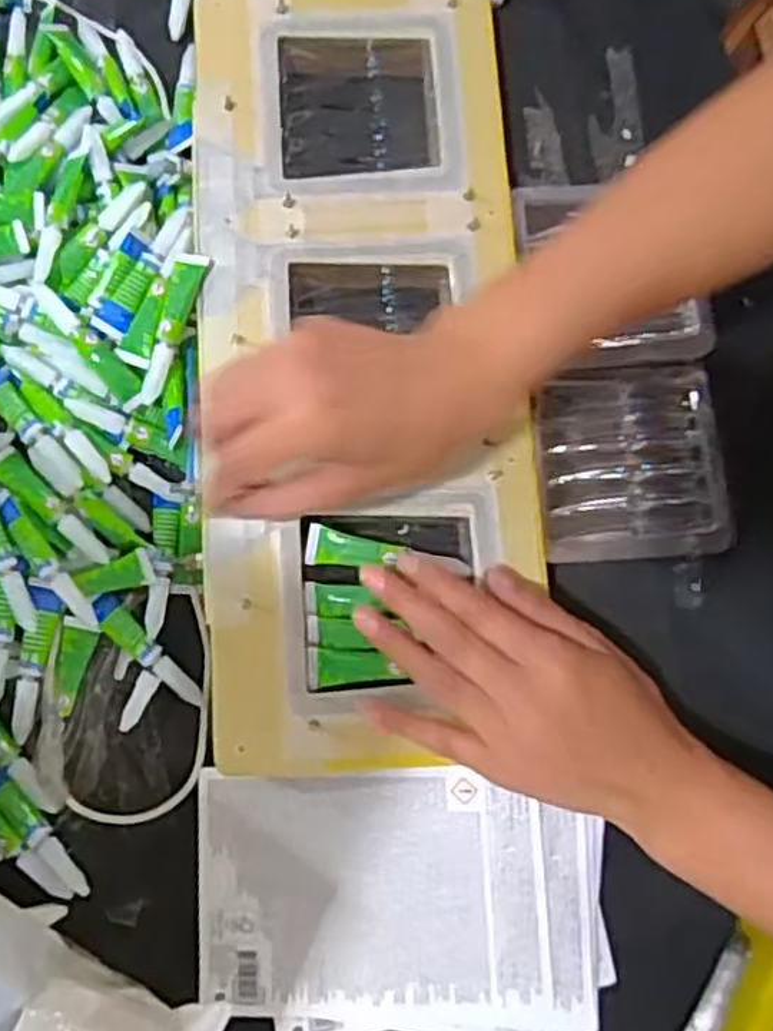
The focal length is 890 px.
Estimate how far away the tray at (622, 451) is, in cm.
48.5
